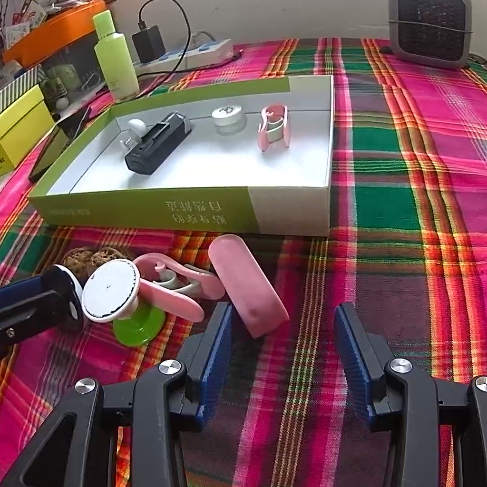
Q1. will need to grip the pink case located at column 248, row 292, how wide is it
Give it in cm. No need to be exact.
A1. approx. 2 cm

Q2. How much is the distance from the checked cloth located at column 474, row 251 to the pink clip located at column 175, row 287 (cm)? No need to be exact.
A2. approx. 16 cm

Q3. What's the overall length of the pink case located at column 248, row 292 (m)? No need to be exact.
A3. approx. 0.05 m

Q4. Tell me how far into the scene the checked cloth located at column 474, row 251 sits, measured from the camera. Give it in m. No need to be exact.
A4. approx. 0.14 m

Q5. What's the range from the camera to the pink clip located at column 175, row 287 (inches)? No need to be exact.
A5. approx. 5 in

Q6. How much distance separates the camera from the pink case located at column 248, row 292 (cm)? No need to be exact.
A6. approx. 12 cm

